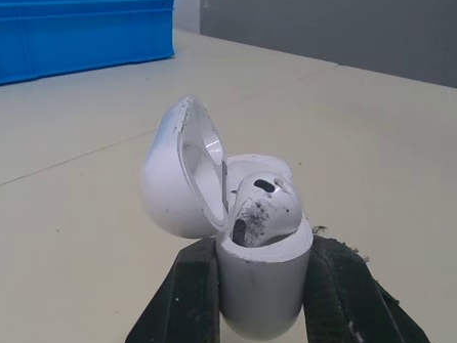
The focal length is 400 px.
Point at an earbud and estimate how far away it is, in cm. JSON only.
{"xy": [266, 209], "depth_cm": 7.6}
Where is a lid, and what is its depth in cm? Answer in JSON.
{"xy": [184, 168], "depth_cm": 7.5}
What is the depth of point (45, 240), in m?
0.219
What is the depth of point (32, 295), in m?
0.184
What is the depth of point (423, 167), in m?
0.317
